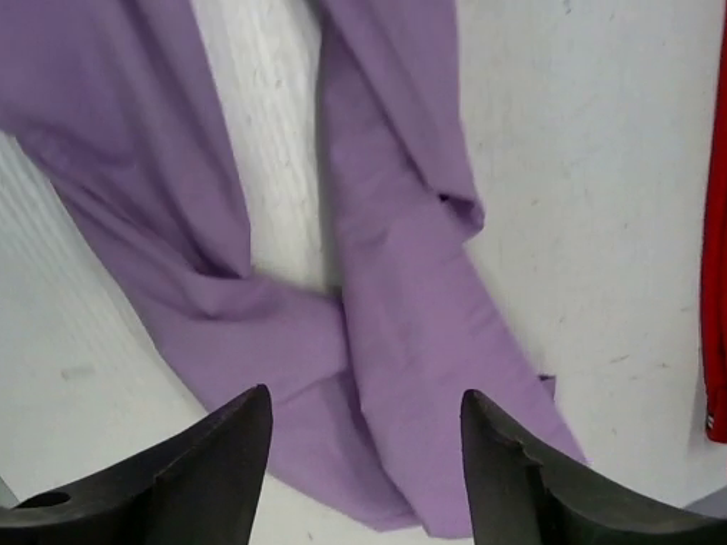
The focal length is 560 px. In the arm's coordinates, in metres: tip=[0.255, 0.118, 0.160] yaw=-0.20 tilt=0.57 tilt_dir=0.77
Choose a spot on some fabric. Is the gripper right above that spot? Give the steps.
Fabric: at (93, 75)
Where the gripper would land: (274, 257)
Gap right in the image ≈ -0.065 m
Gap up in the image ≈ 0.081 m
Image right, in the arm's axes = (cos(yaw), sin(yaw)) = (cos(-0.20), sin(-0.20)) = (0.980, -0.199)
Image up, in the arm's axes = (-sin(yaw), cos(yaw)) = (0.199, 0.980)
Move = gap right × image right + gap up × image up = -0.065 × (0.980, -0.199) + 0.081 × (0.199, 0.980) = (-0.048, 0.092) m
New position = tip + move = (0.255, 0.118) + (-0.048, 0.092) = (0.207, 0.210) m
Distance to move = √((-0.048)² + 0.092²) = 0.104 m
Lined up (within 0.02 m)? 0.104 ≥ 0.02, so no
